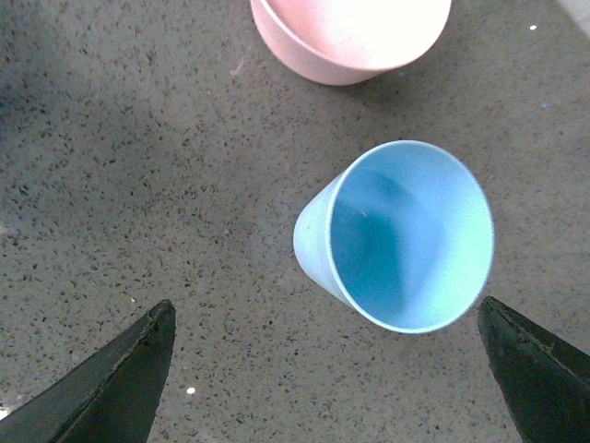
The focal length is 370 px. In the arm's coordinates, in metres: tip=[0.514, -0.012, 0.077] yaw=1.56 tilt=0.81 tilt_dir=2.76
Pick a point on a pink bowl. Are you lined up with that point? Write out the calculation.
Pink bowl: pixel (335, 41)
Spot straight below the gripper: (237, 305)
Offset right in the image: about 0.049 m
Offset up in the image: about 0.164 m
Image right, in the arm's axes = (cos(yaw), sin(yaw)) = (cos(1.56), sin(1.56)) = (0.011, 1.000)
Image up, in the arm's axes = (-sin(yaw), cos(yaw)) = (-1.000, 0.011)
Move = offset right * image right + offset up * image up = 0.049 * (0.011, 1.000) + 0.164 * (-1.000, 0.011) = (-0.163, 0.051) m
Target = tip + move = (0.514, -0.012) + (-0.163, 0.051) = (0.351, 0.039) m
Distance to move = sqrt((-0.163)^2 + 0.051^2) = 0.171 m
Lined up (within 0.02 m)? 0.171 >= 0.02, so no
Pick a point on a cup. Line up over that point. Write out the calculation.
Cup: pixel (367, 233)
Spot straight below the gripper: (237, 305)
Offset right in the image: about 0.075 m
Offset up in the image: about 0.045 m
Image right, in the arm's axes = (cos(yaw), sin(yaw)) = (cos(1.56), sin(1.56)) = (0.011, 1.000)
Image up, in the arm's axes = (-sin(yaw), cos(yaw)) = (-1.000, 0.011)
Move = offset right * image right + offset up * image up = 0.075 * (0.011, 1.000) + 0.045 * (-1.000, 0.011) = (-0.044, 0.075) m
Target = tip + move = (0.514, -0.012) + (-0.044, 0.075) = (0.470, 0.063) m
Distance to move = sqrt((-0.044)^2 + 0.075^2) = 0.087 m
Lined up before the move (within 0.02 m)? 0.087 >= 0.02, so no
